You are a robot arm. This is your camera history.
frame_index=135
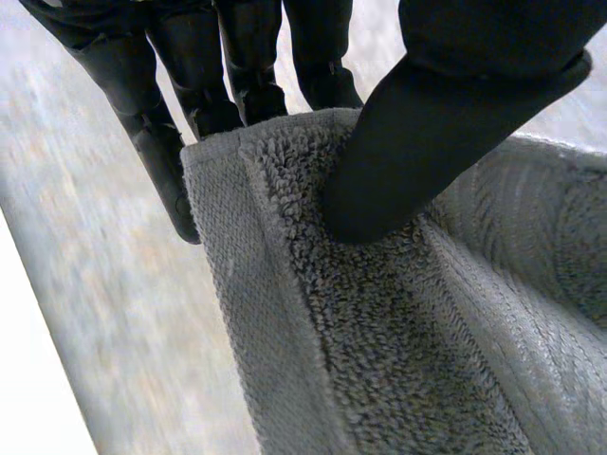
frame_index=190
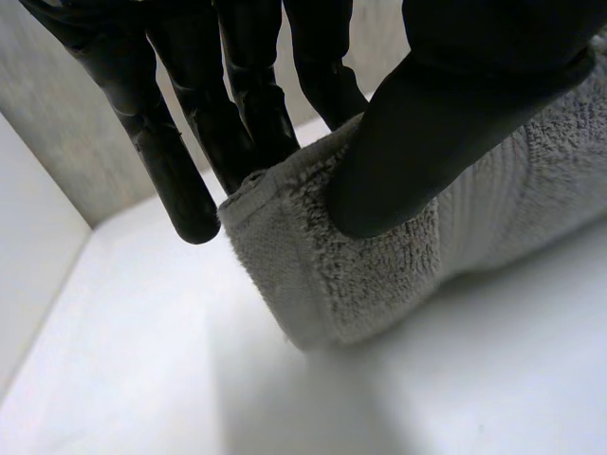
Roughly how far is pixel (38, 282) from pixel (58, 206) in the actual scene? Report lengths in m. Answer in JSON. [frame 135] {"result_m": 0.120}
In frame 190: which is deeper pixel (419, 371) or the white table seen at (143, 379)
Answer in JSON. {"result": "white table seen at (143, 379)"}
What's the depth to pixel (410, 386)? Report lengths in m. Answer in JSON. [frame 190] {"result_m": 0.247}
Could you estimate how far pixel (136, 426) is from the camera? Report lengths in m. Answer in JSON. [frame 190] {"result_m": 0.303}
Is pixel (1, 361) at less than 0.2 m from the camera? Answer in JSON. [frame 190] {"result": false}
